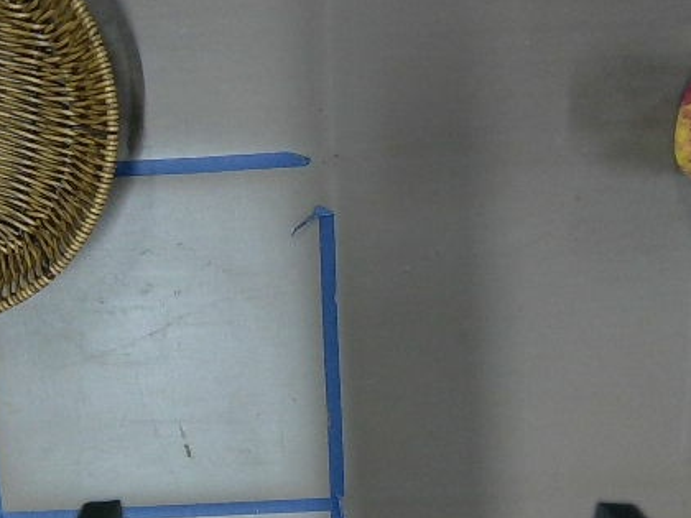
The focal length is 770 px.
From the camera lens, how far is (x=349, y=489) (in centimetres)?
52.6

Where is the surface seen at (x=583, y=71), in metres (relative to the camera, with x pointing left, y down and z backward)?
(-0.145, -0.115, -0.485)

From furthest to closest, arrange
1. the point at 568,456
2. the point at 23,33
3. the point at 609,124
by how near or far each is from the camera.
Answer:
1. the point at 568,456
2. the point at 609,124
3. the point at 23,33

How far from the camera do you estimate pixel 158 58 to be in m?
0.46

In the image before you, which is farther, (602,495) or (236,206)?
(602,495)

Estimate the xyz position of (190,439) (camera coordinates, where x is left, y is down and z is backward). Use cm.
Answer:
(10.5, 12.2, -51.1)

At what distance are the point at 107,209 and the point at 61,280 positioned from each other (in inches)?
2.21

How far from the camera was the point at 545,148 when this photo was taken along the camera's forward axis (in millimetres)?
493

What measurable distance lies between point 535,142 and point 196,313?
241 millimetres

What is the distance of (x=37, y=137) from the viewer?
46.2 cm

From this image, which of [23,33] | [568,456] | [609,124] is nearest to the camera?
[23,33]

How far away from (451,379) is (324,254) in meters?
0.12

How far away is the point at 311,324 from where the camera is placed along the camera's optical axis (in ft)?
1.65

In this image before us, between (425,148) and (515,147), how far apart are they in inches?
2.23

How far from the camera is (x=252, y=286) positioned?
0.49 meters

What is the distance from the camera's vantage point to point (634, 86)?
49.0 centimetres

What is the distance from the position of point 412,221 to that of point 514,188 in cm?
6.7

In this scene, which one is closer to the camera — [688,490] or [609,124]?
[609,124]

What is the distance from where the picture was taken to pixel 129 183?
0.48 meters

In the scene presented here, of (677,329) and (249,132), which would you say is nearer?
(249,132)

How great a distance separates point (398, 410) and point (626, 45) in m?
0.27

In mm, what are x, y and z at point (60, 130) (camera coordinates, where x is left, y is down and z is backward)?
(175, -79, -462)

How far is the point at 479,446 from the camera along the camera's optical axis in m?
0.53
